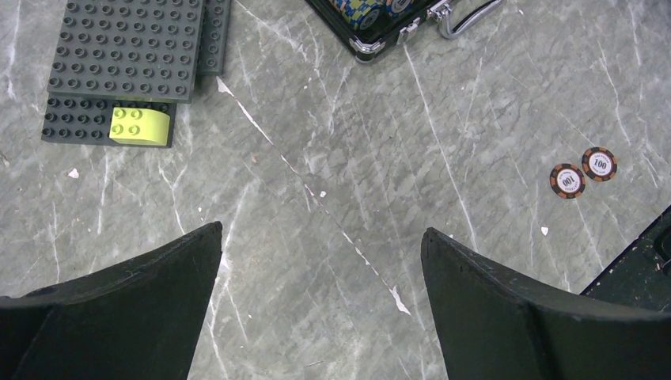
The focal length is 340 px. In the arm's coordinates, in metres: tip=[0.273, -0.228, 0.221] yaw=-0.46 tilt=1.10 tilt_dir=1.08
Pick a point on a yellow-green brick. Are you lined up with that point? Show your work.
Yellow-green brick: pixel (141, 127)
Spot straight below the gripper: (315, 252)
Gap right in the picture: about -0.175 m
Gap up in the picture: about 0.116 m
Picture right, in the arm's axes = (cos(yaw), sin(yaw)) = (cos(-0.46), sin(-0.46)) = (0.896, -0.444)
Picture up, in the arm's axes = (-sin(yaw), cos(yaw)) = (0.444, 0.896)
Move = gap right * picture right + gap up * picture up = -0.175 * (0.896, -0.444) + 0.116 * (0.444, 0.896) = (-0.105, 0.182) m
Target = tip + move = (0.273, -0.228) + (-0.105, 0.182) = (0.168, -0.046) m
Length of the move = sqrt((-0.105)^2 + 0.182^2) = 0.210 m
Lined up (within 0.02 m)? 0.210 >= 0.02, so no
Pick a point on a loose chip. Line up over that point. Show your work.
Loose chip: pixel (567, 181)
Spot straight below the gripper: (315, 252)
Gap right in the picture: about 0.278 m
Gap up in the picture: about 0.080 m
Picture right, in the arm's axes = (cos(yaw), sin(yaw)) = (cos(-0.46), sin(-0.46)) = (0.896, -0.444)
Picture up, in the arm's axes = (-sin(yaw), cos(yaw)) = (0.444, 0.896)
Move = gap right * picture right + gap up * picture up = 0.278 * (0.896, -0.444) + 0.080 * (0.444, 0.896) = (0.285, -0.052) m
Target = tip + move = (0.273, -0.228) + (0.285, -0.052) = (0.558, -0.280) m
Length of the move = sqrt(0.285^2 + (-0.052)^2) = 0.290 m
Lined up to begin with (within 0.02 m)? 0.290 >= 0.02, so no
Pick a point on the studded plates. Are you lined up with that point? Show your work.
Studded plates: pixel (126, 47)
Spot straight below the gripper: (315, 252)
Gap right in the picture: about -0.186 m
Gap up in the picture: about 0.187 m
Picture right, in the arm's axes = (cos(yaw), sin(yaw)) = (cos(-0.46), sin(-0.46)) = (0.896, -0.444)
Picture up, in the arm's axes = (-sin(yaw), cos(yaw)) = (0.444, 0.896)
Move = gap right * picture right + gap up * picture up = -0.186 * (0.896, -0.444) + 0.187 * (0.444, 0.896) = (-0.084, 0.250) m
Target = tip + move = (0.273, -0.228) + (-0.084, 0.250) = (0.189, 0.022) m
Length of the move = sqrt((-0.084)^2 + 0.250^2) = 0.264 m
Lined up (within 0.02 m)? 0.264 >= 0.02, so no
